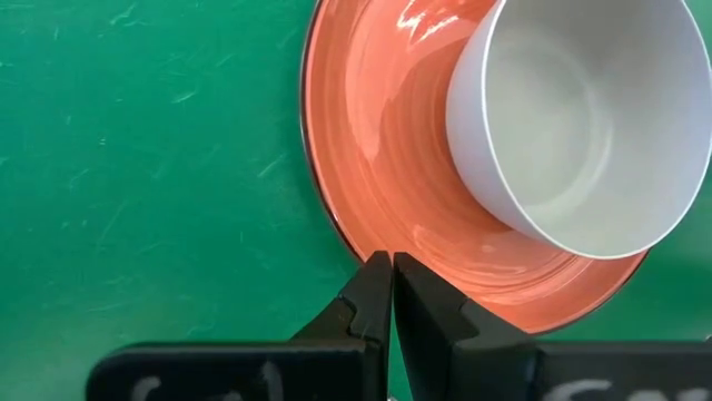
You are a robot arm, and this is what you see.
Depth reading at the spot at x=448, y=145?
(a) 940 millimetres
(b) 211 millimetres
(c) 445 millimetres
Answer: (b) 211 millimetres
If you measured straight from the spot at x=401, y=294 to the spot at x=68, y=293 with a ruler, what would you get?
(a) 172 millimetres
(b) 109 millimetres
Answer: (a) 172 millimetres
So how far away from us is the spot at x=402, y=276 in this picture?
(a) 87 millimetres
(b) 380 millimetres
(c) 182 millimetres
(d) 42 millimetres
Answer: (a) 87 millimetres
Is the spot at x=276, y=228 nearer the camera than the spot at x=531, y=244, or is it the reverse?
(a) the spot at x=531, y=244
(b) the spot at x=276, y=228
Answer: (b) the spot at x=276, y=228
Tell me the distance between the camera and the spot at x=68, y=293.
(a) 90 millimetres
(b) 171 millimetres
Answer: (b) 171 millimetres
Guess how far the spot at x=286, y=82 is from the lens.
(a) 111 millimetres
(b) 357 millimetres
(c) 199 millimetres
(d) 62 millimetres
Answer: (c) 199 millimetres
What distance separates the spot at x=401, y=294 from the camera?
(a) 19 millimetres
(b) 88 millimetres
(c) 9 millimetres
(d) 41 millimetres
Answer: (b) 88 millimetres
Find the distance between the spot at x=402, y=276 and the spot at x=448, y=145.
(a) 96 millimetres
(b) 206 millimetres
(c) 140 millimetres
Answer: (c) 140 millimetres
